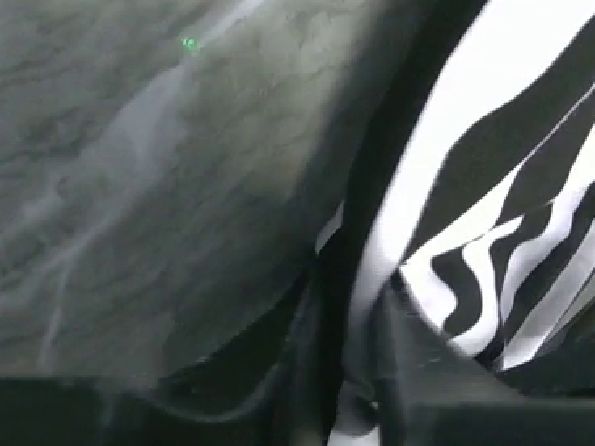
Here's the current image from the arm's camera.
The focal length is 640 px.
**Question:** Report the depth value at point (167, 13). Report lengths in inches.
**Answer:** approximately 3.4 inches

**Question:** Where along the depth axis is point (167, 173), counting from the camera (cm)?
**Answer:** approximately 10.4 centimeters

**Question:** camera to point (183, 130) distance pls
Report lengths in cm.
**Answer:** approximately 10.1 centimeters

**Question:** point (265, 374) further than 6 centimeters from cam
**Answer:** yep

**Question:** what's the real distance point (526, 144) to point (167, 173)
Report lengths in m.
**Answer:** approximately 0.078 meters

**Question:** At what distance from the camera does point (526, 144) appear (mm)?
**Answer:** approximately 135 millimeters

